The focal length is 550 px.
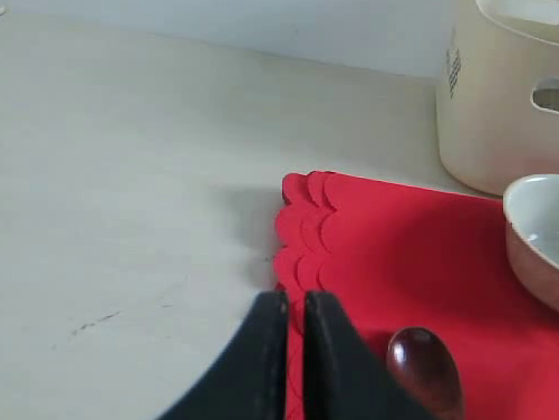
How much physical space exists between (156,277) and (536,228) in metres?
0.281

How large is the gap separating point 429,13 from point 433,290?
37.4 centimetres

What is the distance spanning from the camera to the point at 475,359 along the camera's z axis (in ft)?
1.080

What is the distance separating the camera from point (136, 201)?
414 millimetres

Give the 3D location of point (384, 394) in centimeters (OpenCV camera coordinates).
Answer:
(1.5, 2.6, 7.8)

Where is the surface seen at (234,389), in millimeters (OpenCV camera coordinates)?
(-6, 25, 79)

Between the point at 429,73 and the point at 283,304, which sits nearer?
the point at 283,304

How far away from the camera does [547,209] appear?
41.2 cm

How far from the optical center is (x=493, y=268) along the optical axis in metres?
0.387

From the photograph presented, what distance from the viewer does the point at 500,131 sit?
0.434 meters

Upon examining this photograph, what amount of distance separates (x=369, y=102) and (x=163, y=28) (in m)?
0.266

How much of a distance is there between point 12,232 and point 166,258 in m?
0.103

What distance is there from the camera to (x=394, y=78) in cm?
64.6

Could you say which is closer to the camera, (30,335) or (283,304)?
(283,304)

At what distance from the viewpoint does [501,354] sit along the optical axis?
33.4 centimetres

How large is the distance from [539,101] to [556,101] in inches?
0.84

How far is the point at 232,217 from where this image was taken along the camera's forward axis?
41.2cm

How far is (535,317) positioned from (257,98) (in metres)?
0.336

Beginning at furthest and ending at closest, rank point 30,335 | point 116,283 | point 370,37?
point 370,37
point 116,283
point 30,335

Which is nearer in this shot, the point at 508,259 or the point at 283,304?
the point at 283,304

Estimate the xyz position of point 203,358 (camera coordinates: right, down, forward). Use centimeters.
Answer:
(-4.2, 8.3, 31.5)

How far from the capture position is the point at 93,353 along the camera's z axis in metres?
0.309

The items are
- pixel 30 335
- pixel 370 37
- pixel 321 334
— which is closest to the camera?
pixel 321 334
